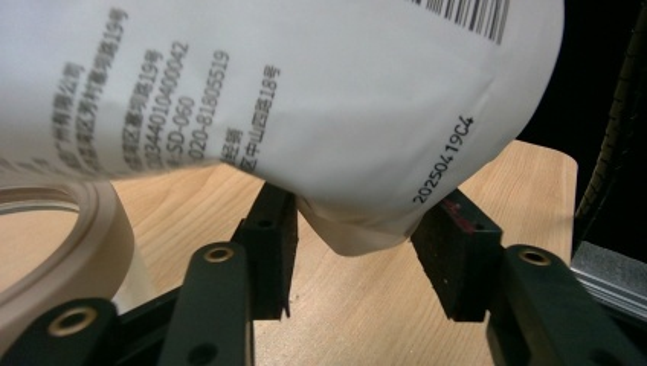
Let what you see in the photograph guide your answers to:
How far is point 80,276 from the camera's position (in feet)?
0.241

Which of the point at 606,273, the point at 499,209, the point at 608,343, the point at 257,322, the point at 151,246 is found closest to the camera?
the point at 608,343

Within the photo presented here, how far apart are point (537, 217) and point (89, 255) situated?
274 millimetres

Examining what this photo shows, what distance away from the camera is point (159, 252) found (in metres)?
0.201

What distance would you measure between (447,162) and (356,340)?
124 mm

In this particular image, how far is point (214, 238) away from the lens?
0.698 feet

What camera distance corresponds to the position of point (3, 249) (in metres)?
0.196

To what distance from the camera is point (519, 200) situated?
264 millimetres

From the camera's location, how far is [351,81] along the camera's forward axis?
5.3 cm

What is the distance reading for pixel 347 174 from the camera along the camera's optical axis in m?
0.063

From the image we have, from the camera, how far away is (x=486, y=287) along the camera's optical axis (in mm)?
73

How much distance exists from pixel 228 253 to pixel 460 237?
0.161ft

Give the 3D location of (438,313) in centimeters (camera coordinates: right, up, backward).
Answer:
(6.0, -6.8, -17.2)

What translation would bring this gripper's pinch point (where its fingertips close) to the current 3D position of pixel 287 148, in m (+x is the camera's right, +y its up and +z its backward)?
(-0.016, 0.014, 0.054)

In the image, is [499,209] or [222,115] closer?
[222,115]

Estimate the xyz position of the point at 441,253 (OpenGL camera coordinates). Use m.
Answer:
(0.028, -0.017, -0.080)

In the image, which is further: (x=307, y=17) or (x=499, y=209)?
(x=499, y=209)

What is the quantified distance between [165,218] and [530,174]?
308 mm

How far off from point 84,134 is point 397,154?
51mm

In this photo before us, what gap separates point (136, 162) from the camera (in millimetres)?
56

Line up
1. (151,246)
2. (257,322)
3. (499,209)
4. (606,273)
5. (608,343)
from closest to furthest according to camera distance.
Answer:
(608,343)
(257,322)
(151,246)
(499,209)
(606,273)

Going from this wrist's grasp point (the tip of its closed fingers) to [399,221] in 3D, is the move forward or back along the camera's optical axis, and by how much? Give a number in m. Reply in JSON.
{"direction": "back", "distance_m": 0.040}

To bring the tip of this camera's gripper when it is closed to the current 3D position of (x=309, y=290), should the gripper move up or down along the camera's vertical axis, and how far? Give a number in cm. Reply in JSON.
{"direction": "down", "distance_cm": 5.1}

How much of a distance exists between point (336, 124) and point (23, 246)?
0.236 metres

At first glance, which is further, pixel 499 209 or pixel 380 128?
pixel 499 209

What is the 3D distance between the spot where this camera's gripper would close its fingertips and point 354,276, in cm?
9.0

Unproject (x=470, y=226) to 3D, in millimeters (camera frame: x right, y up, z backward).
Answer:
(32, -9, -71)
